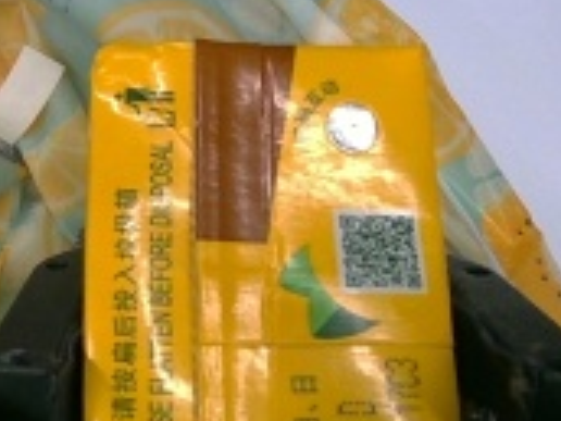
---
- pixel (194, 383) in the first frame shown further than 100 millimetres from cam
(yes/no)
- no
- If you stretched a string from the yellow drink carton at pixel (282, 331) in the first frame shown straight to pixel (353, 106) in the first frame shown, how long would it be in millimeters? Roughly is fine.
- 30 millimetres
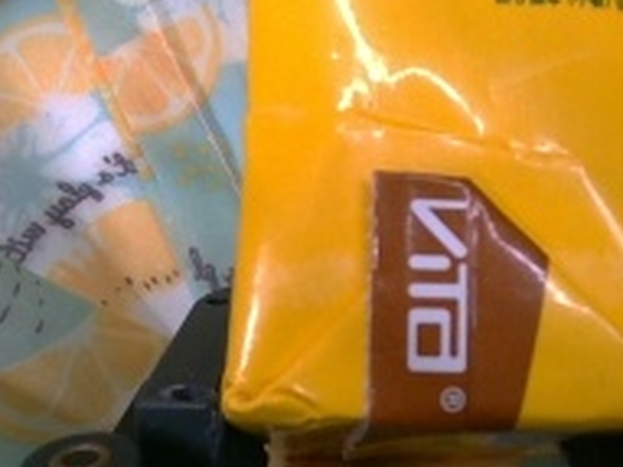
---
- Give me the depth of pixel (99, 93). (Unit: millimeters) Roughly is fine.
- 135 millimetres
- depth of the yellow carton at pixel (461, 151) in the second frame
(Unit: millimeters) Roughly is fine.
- 61 millimetres
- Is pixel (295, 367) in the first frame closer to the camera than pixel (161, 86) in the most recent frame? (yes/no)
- yes
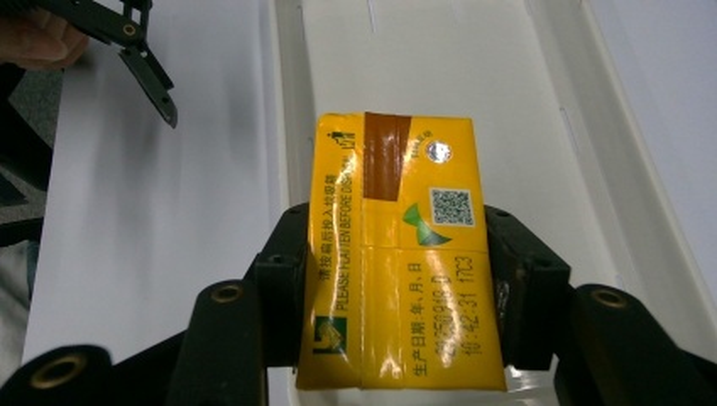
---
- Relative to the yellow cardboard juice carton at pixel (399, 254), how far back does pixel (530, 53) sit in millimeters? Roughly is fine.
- 190 millimetres
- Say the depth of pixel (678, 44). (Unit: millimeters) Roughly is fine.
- 273 millimetres
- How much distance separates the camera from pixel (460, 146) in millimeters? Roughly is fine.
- 92 millimetres
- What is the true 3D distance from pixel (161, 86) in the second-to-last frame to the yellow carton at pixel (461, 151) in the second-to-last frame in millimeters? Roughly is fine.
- 87 millimetres
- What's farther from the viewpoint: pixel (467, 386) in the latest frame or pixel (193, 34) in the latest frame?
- pixel (193, 34) in the latest frame
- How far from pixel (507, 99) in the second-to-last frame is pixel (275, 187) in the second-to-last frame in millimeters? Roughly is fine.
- 22 millimetres
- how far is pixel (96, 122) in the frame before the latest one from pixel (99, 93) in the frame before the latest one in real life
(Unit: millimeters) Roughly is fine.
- 6 millimetres
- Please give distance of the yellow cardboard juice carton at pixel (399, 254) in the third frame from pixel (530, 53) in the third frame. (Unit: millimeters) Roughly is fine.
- 255 millimetres
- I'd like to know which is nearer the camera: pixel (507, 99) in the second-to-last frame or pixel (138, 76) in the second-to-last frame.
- pixel (507, 99) in the second-to-last frame
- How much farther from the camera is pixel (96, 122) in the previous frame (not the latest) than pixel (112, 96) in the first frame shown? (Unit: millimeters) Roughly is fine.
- 48 millimetres
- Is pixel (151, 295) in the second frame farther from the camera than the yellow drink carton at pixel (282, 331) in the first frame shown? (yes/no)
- yes
